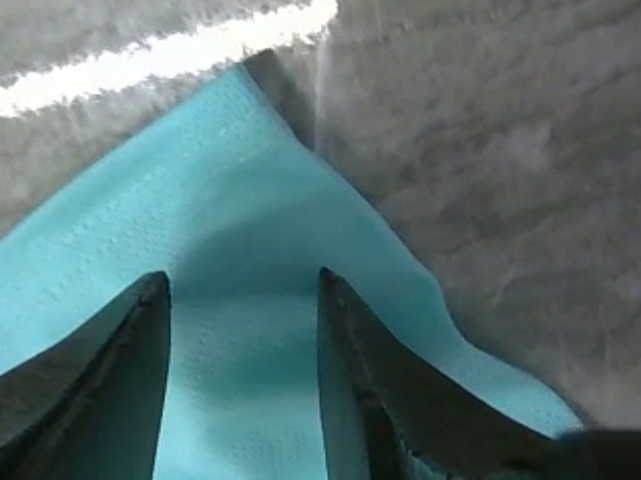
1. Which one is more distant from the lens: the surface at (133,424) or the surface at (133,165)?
surface at (133,165)
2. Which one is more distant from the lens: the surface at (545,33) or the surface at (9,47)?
surface at (9,47)
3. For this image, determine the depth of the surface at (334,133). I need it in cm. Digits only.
14.1
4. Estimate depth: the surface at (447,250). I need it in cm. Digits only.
14.4
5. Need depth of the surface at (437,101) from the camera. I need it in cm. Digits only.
13.5
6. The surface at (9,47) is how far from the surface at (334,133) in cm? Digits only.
6.6
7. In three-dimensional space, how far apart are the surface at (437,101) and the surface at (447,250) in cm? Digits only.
2.7
